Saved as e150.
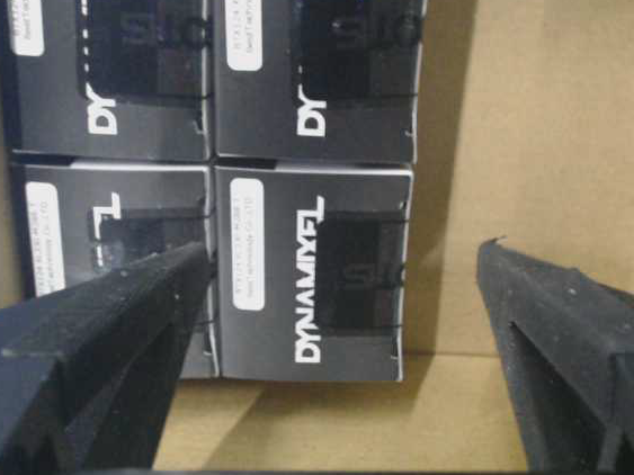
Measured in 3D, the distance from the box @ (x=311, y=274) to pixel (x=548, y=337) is 7.6 cm.
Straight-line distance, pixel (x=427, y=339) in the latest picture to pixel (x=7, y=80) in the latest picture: 15.4 cm.
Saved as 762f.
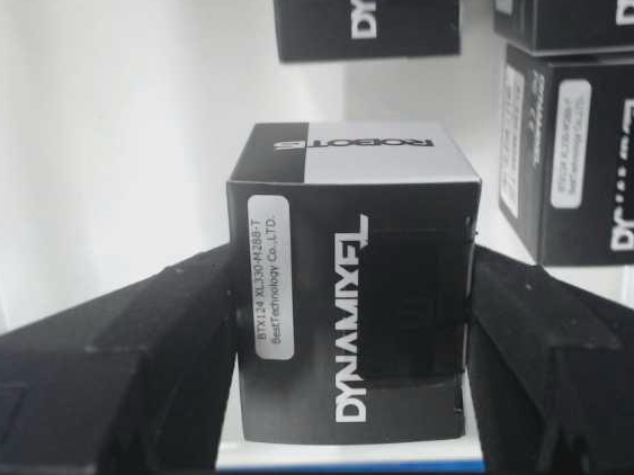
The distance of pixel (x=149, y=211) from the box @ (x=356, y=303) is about 14.1 cm.
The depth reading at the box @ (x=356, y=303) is 13.8 cm.
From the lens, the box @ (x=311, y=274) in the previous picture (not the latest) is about 18.6 cm away.
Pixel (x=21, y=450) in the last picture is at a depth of 8.0 cm.
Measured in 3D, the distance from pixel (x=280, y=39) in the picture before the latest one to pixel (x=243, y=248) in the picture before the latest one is 5.2 cm.
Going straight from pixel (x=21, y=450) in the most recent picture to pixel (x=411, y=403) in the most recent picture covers 8.5 cm.
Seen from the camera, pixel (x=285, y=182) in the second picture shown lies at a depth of 13.1 cm.
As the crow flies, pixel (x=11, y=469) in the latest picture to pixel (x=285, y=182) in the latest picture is 6.8 cm.
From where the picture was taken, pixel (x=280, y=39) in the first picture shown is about 16.7 cm away.
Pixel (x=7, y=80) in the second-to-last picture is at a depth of 17.1 cm.
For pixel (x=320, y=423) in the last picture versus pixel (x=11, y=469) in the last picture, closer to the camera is pixel (x=11, y=469) in the last picture.
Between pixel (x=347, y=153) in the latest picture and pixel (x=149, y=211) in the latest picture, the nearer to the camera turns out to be pixel (x=347, y=153) in the latest picture.
